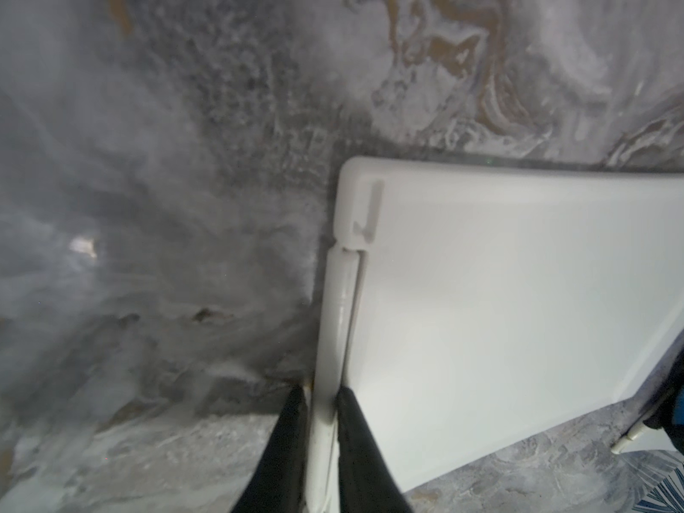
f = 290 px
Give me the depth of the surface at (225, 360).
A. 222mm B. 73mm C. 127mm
B
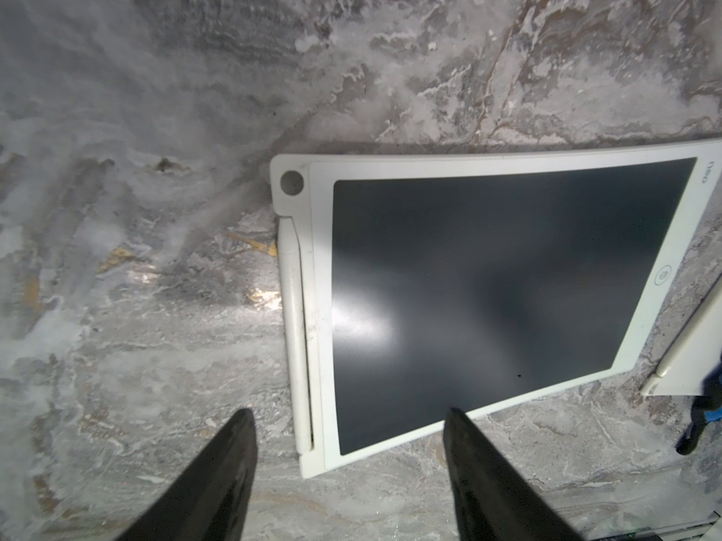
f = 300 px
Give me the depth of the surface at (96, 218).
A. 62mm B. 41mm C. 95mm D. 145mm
C
